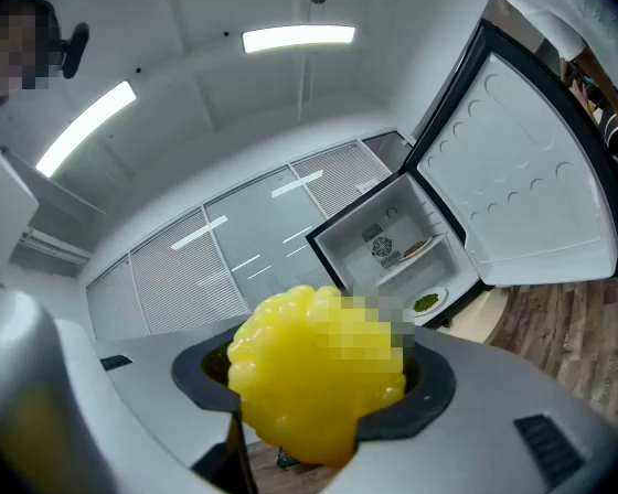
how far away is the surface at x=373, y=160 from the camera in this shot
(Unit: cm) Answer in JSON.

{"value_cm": 196.1}

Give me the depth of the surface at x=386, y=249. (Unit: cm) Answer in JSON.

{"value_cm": 64.4}

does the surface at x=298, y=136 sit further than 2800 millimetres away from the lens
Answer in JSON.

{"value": false}

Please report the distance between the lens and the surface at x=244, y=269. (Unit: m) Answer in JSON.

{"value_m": 1.494}

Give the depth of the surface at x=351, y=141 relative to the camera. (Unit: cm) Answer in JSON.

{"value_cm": 202.5}

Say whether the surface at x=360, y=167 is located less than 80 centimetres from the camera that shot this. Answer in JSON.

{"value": false}

